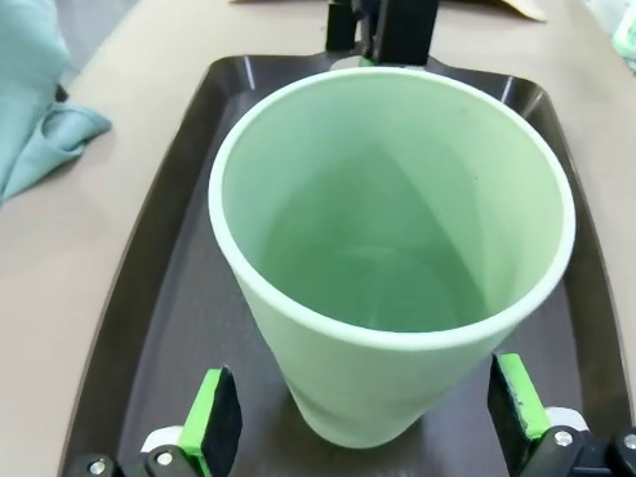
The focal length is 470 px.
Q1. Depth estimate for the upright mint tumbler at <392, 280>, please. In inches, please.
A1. 7.6 inches from the camera.

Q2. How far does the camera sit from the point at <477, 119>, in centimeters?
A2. Around 12.6 centimeters.

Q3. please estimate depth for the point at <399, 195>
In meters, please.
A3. About 0.161 meters.

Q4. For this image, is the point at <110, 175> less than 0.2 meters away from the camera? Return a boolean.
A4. False

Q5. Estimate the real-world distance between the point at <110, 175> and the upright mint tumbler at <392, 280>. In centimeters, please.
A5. Somewhere around 24.3 centimeters.

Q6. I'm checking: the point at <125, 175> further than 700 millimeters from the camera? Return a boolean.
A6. False

